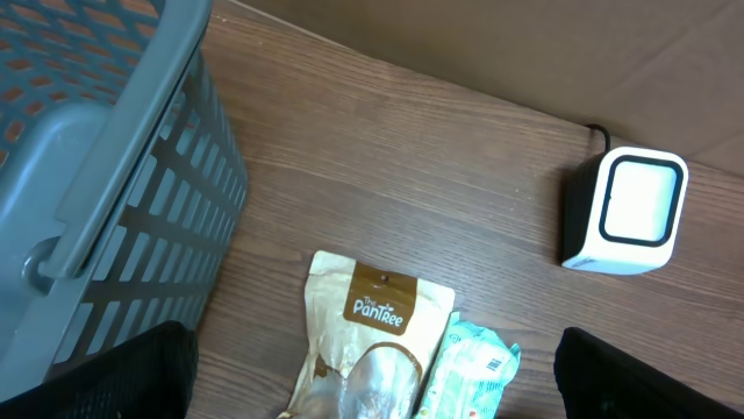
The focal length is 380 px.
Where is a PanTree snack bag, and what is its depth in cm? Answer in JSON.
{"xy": [378, 310], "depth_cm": 36.8}
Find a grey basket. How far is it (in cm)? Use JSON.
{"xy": [124, 178], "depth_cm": 14.9}
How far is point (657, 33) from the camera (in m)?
0.319
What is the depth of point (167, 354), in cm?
8.6
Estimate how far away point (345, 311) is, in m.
0.362
